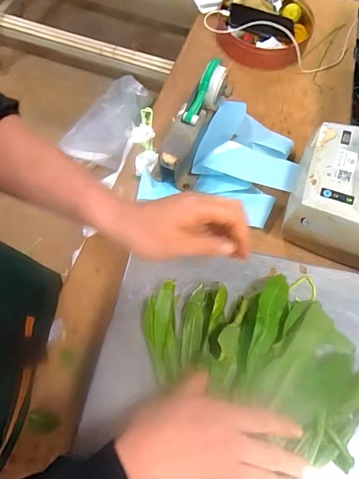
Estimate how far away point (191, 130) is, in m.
0.620
